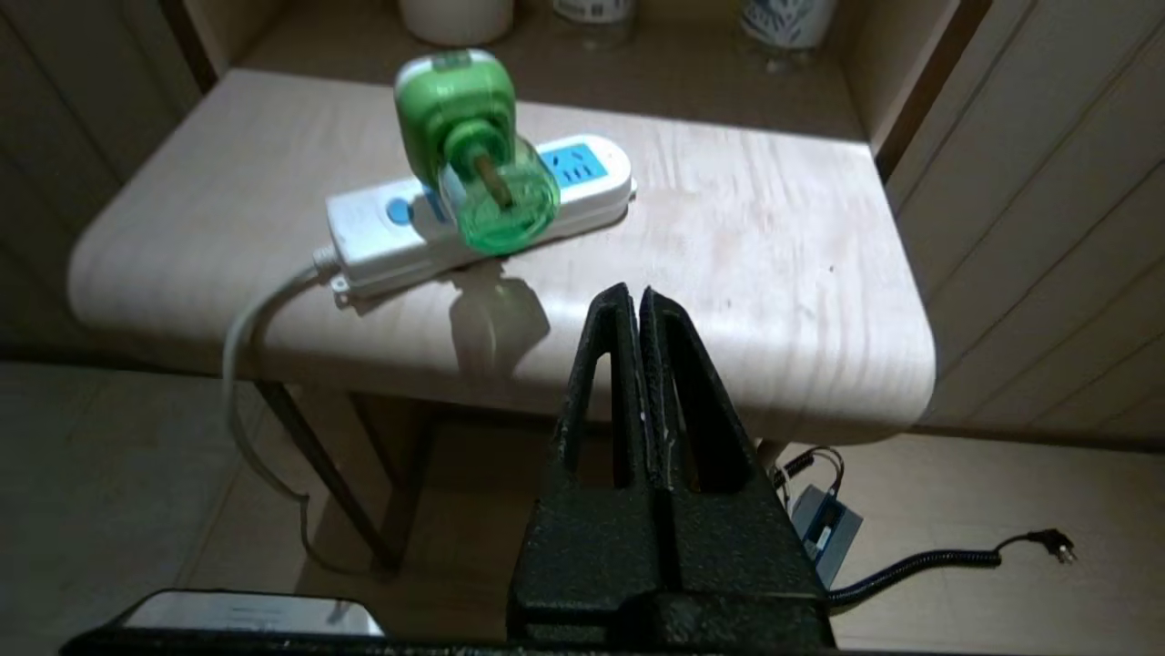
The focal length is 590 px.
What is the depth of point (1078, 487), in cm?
114.5
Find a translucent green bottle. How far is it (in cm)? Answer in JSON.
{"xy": [471, 158], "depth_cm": 25.3}
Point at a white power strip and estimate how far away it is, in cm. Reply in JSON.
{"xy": [398, 242], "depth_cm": 29.9}
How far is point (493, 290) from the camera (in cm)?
32.7
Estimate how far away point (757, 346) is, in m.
0.317
